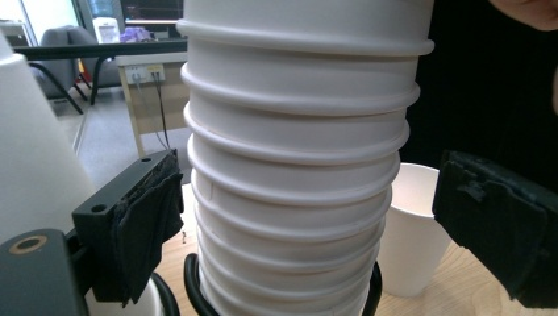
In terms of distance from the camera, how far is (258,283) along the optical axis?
0.304 ft

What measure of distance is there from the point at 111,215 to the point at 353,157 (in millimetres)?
62

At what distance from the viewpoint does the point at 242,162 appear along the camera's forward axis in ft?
0.278

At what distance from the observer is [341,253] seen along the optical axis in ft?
0.336

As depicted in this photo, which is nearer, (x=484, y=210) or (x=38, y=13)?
(x=484, y=210)

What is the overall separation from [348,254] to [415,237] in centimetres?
16.1

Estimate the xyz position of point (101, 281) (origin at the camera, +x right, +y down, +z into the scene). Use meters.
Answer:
(-0.041, 0.028, 0.065)

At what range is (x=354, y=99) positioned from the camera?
0.075 m

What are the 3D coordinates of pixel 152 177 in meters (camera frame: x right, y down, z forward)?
(-0.036, 0.005, 0.081)

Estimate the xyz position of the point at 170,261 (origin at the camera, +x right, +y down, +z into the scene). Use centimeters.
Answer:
(-12.1, 11.5, 31.7)

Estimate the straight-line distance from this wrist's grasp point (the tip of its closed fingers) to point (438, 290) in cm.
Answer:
25.9

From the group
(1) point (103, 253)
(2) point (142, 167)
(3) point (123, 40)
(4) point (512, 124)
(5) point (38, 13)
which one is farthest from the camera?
(5) point (38, 13)

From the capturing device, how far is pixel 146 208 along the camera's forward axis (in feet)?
0.245

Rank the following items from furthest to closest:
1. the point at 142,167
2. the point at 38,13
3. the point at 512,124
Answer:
the point at 38,13, the point at 512,124, the point at 142,167

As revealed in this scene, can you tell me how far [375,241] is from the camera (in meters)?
0.097

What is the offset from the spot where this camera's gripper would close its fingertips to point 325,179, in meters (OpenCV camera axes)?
(0.004, -0.001, -0.029)

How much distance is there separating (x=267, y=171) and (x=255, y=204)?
0.043 ft

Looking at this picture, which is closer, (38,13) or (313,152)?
(313,152)

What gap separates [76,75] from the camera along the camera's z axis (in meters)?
3.082

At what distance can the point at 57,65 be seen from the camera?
8.785ft

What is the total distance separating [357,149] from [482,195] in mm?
37

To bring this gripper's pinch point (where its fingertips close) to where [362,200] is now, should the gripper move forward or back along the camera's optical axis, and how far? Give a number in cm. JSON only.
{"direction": "back", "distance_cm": 2.3}

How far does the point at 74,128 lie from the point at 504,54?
290.2cm

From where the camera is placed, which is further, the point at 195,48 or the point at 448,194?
the point at 448,194

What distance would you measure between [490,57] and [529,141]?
261 millimetres

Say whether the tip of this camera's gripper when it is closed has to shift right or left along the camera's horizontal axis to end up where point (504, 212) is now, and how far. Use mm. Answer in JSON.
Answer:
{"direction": "right", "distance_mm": 48}

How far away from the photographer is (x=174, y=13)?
63.84 inches
